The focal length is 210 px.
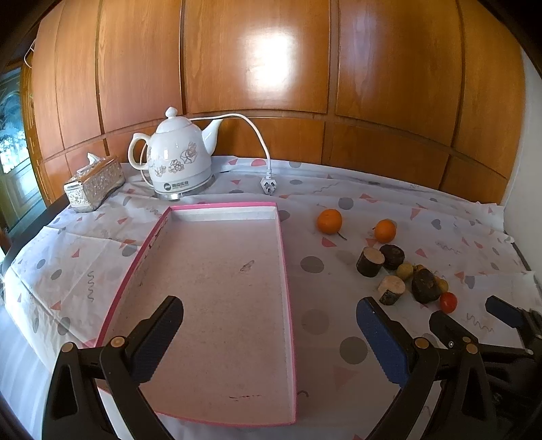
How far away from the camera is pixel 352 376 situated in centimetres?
14.9

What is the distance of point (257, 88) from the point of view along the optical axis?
1.337ft

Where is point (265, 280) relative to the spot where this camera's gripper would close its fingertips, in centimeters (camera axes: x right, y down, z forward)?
(-0.4, 1.8, 11.1)

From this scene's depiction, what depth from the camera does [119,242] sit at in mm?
294

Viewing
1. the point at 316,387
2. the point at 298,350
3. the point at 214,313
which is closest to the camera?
the point at 316,387

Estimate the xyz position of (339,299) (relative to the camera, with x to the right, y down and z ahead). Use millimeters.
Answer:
(80, 73, 222)

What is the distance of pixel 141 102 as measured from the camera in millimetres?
442

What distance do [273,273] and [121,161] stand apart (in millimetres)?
702

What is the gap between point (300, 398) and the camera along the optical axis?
0.136m

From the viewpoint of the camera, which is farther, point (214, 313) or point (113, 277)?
point (113, 277)

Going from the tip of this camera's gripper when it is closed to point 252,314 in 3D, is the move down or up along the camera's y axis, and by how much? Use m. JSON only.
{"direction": "down", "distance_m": 0.047}

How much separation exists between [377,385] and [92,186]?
664 mm

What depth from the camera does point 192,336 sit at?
18.0 centimetres

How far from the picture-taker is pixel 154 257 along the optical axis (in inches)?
10.49

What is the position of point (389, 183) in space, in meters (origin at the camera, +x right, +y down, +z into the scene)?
(0.318, -0.139, 0.476)

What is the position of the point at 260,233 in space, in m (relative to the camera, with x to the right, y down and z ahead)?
(-0.013, -0.003, 0.310)

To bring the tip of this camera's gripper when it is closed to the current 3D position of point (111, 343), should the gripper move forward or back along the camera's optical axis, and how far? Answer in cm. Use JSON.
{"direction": "back", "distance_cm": 7.3}

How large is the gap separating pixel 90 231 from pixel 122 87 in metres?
0.470

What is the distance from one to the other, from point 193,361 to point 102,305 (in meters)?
0.156

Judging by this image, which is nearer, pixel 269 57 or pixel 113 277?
pixel 113 277

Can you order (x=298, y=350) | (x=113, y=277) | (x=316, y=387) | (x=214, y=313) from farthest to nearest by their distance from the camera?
(x=113, y=277) > (x=214, y=313) > (x=298, y=350) > (x=316, y=387)

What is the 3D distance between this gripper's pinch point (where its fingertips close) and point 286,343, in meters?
0.082

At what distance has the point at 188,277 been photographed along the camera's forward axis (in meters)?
0.242

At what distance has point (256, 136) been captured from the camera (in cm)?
48.7

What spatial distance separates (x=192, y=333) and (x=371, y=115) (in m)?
0.553

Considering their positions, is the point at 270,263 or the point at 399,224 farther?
the point at 399,224

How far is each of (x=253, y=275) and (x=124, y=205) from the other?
1.221ft
